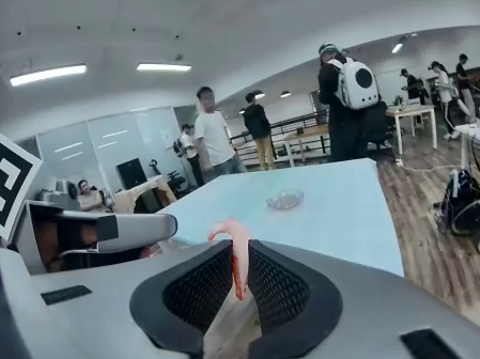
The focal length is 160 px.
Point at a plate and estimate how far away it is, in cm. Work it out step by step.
Location: (283, 199)
Edges: (266, 200), (303, 200)
Size in the image = 303 − 266 = 37 px
Real size ≈ 15.9 cm
Distance = focal length × real size ÷ size in the image = 160 × 15.9 ÷ 37 = 68.8 cm
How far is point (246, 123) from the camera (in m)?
3.210
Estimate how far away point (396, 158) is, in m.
2.113
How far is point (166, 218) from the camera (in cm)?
13.7
